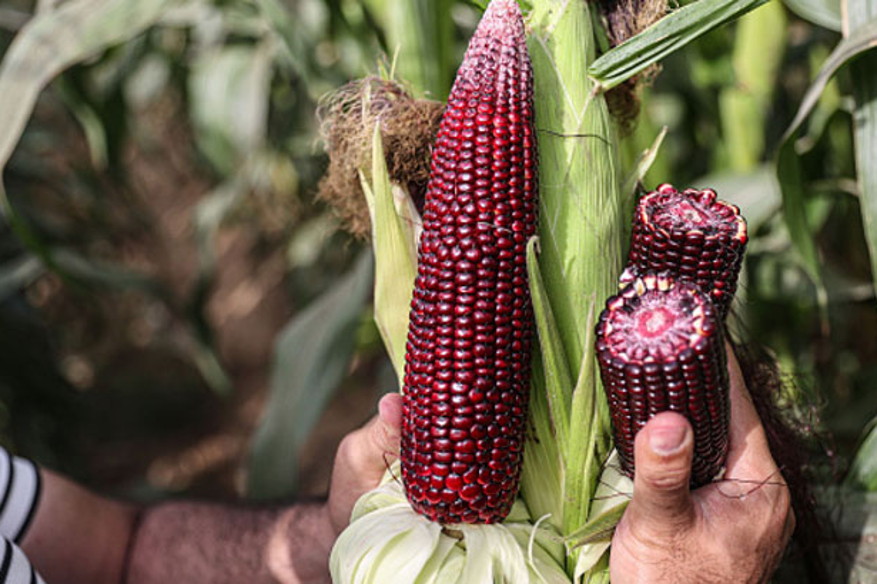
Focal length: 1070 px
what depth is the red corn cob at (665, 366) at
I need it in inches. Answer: 15.1in.
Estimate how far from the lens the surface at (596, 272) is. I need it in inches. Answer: 17.3in.
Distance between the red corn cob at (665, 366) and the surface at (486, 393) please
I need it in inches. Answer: 2.9in.
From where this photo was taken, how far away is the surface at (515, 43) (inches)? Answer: 16.2in.
